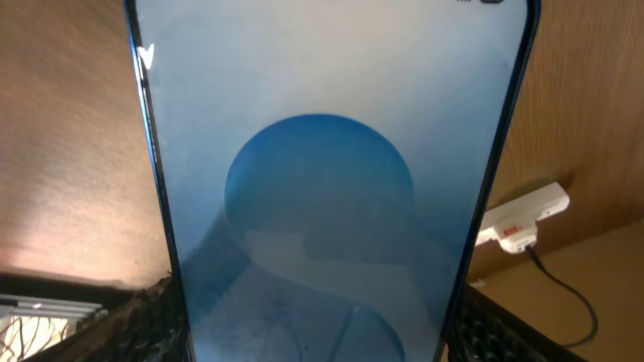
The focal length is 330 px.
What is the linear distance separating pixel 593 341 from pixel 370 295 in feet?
2.766

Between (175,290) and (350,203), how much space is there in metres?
0.053

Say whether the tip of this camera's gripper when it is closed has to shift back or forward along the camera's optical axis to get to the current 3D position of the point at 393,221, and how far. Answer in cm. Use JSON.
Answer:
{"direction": "back", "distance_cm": 1.8}

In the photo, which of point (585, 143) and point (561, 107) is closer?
point (561, 107)

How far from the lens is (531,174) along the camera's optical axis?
41.3cm

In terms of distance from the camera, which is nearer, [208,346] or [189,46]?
[189,46]

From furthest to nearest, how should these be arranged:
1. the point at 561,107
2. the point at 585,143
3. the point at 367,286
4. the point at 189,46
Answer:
1. the point at 585,143
2. the point at 561,107
3. the point at 367,286
4. the point at 189,46

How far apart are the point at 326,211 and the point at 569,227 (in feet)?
2.428

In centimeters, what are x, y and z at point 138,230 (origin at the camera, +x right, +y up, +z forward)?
(-18.1, -4.8, 31.9)

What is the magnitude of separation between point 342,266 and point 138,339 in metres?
0.051

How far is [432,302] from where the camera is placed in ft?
0.284

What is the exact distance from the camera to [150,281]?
414mm

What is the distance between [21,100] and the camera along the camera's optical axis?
0.190 metres

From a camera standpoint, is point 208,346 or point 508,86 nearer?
point 508,86

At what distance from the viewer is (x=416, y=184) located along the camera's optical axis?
2.88 inches

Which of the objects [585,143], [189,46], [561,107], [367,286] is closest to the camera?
[189,46]

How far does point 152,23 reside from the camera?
6.2cm

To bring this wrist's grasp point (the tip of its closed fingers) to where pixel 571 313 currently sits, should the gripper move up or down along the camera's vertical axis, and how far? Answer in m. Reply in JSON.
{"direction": "down", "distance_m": 0.251}

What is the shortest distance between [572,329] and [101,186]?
885 millimetres

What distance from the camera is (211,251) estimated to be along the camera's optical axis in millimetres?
84

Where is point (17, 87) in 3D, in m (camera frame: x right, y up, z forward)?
(-0.173, 0.054, 0.184)

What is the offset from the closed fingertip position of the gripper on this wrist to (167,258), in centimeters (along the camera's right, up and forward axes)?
(-18.0, -5.6, 28.3)

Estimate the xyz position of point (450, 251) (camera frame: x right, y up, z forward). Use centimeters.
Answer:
(3.1, -1.7, 8.0)

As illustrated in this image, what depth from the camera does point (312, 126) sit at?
69 millimetres

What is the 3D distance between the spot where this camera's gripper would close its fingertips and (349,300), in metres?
0.011

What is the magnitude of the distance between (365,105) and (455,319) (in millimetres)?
67

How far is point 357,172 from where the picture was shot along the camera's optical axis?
72 mm
